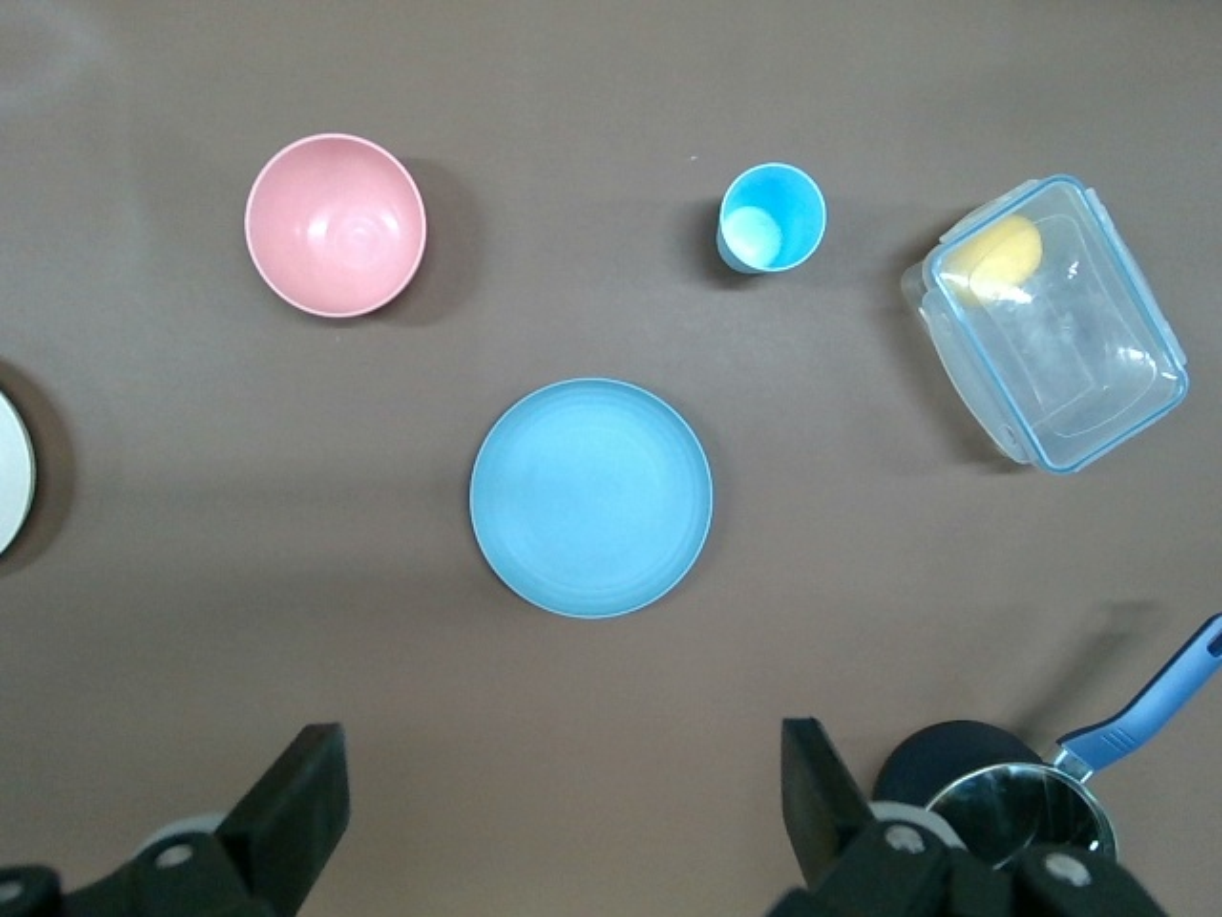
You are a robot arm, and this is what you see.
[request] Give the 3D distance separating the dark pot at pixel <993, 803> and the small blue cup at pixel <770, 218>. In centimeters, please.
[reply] About 48.7 cm
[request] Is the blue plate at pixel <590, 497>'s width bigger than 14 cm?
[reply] Yep
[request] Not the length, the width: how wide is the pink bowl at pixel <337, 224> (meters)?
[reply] About 0.134 m
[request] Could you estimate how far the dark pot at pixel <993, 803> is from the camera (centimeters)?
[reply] About 56.8 cm
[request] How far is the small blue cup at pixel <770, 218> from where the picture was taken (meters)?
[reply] About 0.579 m
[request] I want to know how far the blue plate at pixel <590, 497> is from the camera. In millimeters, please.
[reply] About 627 mm
